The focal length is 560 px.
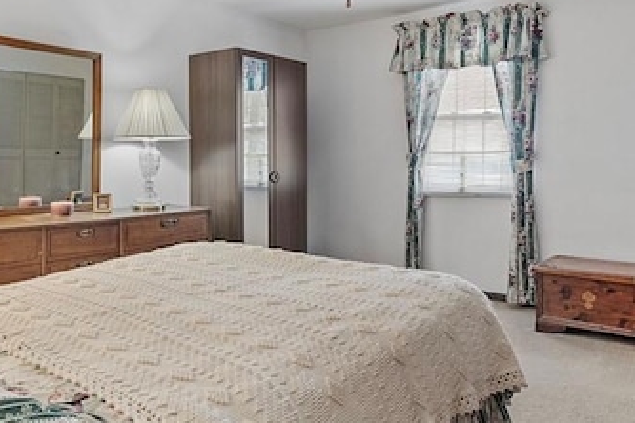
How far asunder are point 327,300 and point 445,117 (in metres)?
3.51

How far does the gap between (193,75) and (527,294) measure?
10.6 ft

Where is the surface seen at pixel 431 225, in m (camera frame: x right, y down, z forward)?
(1.05, 0.11, 5.13)

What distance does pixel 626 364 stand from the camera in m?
3.40

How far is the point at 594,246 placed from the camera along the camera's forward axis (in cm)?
436

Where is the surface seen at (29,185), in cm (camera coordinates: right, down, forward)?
(-180, -17, 347)

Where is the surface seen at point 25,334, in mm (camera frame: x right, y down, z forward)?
(-755, 312, 1469)

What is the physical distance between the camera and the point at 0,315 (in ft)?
5.31

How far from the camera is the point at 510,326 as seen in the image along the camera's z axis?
13.6ft

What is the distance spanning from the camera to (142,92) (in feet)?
12.7

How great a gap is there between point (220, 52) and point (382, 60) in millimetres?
1702

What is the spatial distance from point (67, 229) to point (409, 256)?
3.00 metres

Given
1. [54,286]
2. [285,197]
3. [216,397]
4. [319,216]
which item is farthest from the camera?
[319,216]

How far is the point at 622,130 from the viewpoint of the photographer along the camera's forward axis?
4157 mm

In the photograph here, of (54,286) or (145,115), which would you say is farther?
(145,115)

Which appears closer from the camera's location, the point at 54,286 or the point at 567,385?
the point at 54,286

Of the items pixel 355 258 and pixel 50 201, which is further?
pixel 355 258

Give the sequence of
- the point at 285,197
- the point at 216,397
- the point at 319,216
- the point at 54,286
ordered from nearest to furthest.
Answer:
the point at 216,397 < the point at 54,286 < the point at 285,197 < the point at 319,216

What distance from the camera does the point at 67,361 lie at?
130cm

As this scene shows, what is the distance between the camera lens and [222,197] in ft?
14.4

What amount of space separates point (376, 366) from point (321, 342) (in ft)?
0.52

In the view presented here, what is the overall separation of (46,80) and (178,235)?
130 cm

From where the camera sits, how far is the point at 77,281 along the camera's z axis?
2003 millimetres
